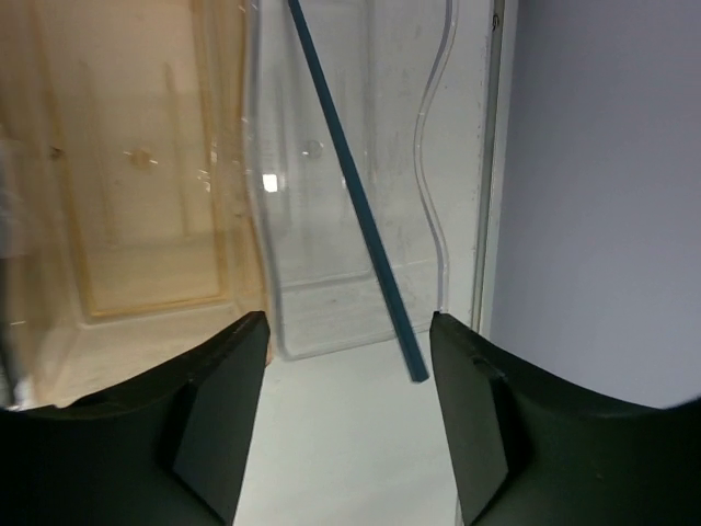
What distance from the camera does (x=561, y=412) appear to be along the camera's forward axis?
60 mm

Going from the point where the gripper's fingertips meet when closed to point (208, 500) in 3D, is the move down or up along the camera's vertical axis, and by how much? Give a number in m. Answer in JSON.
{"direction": "down", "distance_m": 0.030}

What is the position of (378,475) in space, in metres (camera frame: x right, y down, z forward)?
(0.022, 0.147, 0.295)

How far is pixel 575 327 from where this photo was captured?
0.28 metres

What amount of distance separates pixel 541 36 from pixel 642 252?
0.15 meters

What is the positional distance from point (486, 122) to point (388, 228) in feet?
0.30

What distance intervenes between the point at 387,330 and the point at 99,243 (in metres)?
0.16

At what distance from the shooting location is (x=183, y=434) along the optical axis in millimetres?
78

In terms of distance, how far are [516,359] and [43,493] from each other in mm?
88

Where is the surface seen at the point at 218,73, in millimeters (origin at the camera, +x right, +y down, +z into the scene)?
(-58, -84, 193)

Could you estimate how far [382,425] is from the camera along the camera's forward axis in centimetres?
28.6

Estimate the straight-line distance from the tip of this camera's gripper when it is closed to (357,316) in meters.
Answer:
0.11

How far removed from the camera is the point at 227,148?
0.20 meters

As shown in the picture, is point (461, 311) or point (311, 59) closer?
point (311, 59)

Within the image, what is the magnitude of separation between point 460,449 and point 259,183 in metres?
0.15

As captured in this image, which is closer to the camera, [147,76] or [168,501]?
[168,501]

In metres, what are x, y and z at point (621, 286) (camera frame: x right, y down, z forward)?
(0.158, 0.015, 0.246)

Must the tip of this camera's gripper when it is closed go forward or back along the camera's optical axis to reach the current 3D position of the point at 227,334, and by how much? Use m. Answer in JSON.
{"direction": "back", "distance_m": 0.031}

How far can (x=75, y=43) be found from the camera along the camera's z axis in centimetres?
17.0

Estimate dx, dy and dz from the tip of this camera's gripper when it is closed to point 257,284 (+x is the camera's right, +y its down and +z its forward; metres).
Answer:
(-0.047, -0.009, 0.078)

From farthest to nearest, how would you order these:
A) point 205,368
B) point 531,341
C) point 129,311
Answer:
point 531,341 → point 129,311 → point 205,368

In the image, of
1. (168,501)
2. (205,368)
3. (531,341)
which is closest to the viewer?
(168,501)

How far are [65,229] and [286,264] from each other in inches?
4.01

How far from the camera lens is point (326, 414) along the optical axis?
10.46 inches

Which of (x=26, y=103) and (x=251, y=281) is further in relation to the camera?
(x=251, y=281)

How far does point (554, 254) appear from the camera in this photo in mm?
285

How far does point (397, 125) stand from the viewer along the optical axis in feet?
0.77
